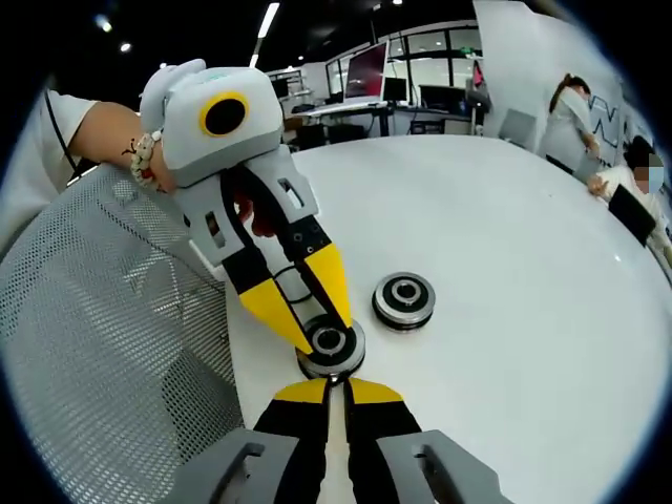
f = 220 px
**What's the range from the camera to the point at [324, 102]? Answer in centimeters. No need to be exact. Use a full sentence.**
From the viewpoint of this photo, the point at [324, 102] is 432 centimeters away.

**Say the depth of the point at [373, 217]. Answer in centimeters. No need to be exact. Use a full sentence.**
Seen from the camera, the point at [373, 217] lies at a depth of 25 centimeters.

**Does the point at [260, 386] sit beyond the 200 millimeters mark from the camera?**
no

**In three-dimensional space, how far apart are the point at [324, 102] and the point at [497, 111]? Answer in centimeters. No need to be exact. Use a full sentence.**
The distance from the point at [324, 102] to the point at [497, 111] is 431 centimeters.

